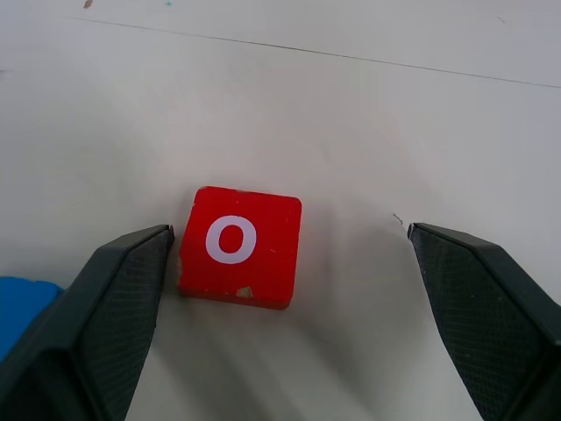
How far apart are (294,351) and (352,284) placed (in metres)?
0.03

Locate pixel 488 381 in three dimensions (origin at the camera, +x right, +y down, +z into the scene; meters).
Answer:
(0.042, 0.034, 0.067)

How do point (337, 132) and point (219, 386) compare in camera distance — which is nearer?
point (219, 386)

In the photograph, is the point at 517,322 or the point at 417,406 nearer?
the point at 517,322

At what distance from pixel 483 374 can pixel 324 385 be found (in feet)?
0.12

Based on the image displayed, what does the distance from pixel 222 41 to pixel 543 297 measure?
5.63 inches

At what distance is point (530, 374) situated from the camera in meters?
0.06

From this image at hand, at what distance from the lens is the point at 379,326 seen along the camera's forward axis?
95 millimetres

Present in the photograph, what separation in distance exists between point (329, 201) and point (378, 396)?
57 mm

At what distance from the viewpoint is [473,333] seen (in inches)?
2.82

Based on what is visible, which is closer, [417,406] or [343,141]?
[417,406]

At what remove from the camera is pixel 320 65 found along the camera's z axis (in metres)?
0.14

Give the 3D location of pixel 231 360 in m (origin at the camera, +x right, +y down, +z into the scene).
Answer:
(-0.011, 0.040, 0.091)

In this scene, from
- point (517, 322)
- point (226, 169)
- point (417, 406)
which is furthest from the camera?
point (226, 169)

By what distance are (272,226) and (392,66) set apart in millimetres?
96

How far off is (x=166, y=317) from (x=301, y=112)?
8.5 cm

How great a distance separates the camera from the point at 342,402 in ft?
0.28

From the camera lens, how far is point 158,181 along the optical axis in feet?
0.37

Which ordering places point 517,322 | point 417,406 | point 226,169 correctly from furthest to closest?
1. point 226,169
2. point 417,406
3. point 517,322

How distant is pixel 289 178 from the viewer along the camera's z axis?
0.12 m

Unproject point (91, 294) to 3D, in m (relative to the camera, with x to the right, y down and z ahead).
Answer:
(-0.032, 0.015, 0.060)

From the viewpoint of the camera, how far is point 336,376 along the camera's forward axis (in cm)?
9.0

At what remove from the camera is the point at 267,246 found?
9.5cm
